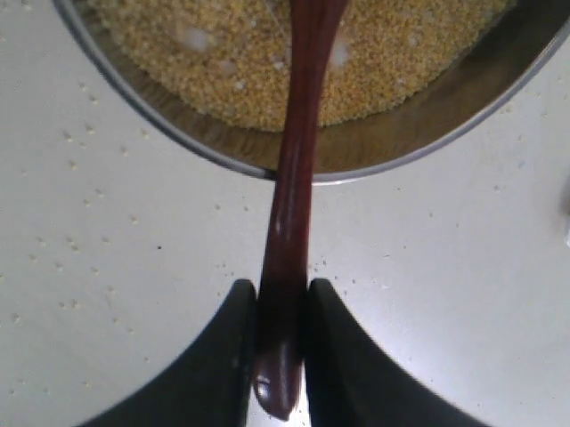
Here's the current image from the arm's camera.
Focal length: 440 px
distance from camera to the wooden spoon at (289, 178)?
10.6 cm
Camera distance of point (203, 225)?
19.3 cm
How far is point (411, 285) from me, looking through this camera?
27.4 cm
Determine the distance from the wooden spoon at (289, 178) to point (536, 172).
20.9 cm
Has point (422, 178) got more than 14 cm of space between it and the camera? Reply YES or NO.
YES
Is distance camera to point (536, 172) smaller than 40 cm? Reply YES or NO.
YES
